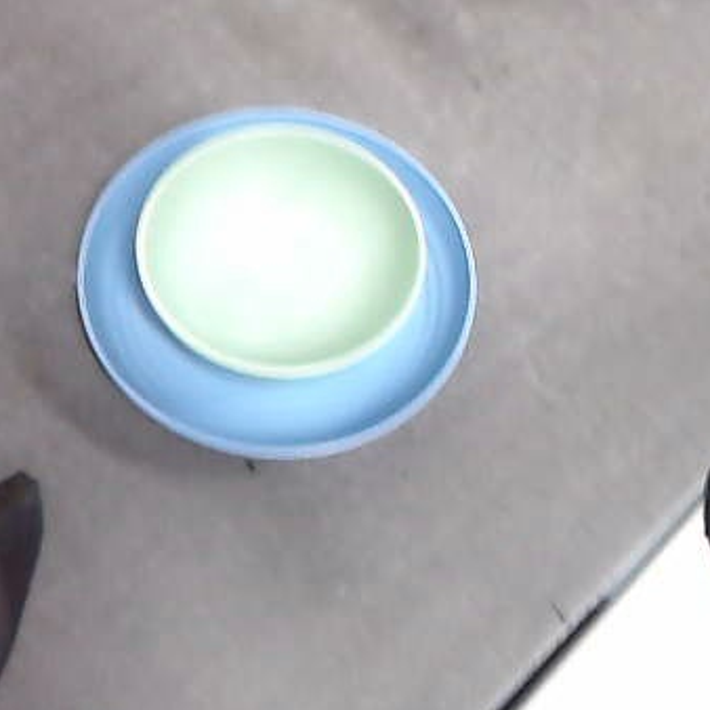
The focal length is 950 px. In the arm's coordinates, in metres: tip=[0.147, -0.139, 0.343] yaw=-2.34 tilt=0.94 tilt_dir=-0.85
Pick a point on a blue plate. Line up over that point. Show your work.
Blue plate: pixel (232, 412)
Spot straight below the gripper: below the picture
Offset right in the picture ≈ -0.041 m
Offset up in the picture ≈ 0.149 m
Picture right, in the arm's axes = (cos(yaw), sin(yaw)) = (cos(-2.34), sin(-2.34)) = (-0.696, -0.718)
Picture up, in the arm's axes = (-sin(yaw), cos(yaw)) = (0.718, -0.696)
Move = offset right · picture right + offset up · picture up = -0.041 · (-0.696, -0.718) + 0.149 · (0.718, -0.696) = (0.136, -0.074) m
Target = tip + move = (0.147, -0.139) + (0.136, -0.074) = (0.283, -0.213) m
Distance to move = √(0.136² + (-0.074)²) = 0.155 m
Lined up to begin with (within 0.02 m)? 0.155 ≥ 0.02, so no
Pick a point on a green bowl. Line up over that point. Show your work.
Green bowl: pixel (280, 234)
Spot straight below the gripper: below the picture
Offset right in the picture ≈ -0.023 m
Offset up in the picture ≈ 0.254 m
Picture right, in the arm's axes = (cos(yaw), sin(yaw)) = (cos(-2.34), sin(-2.34)) = (-0.696, -0.718)
Picture up, in the arm's axes = (-sin(yaw), cos(yaw)) = (0.718, -0.696)
Move = offset right · picture right + offset up · picture up = -0.023 · (-0.696, -0.718) + 0.254 · (0.718, -0.696) = (0.198, -0.160) m
Target = tip + move = (0.147, -0.139) + (0.198, -0.160) = (0.345, -0.299) m
Distance to move = √(0.198² + (-0.160)²) = 0.255 m
Lined up to begin with (within 0.02 m)? 0.255 ≥ 0.02, so no
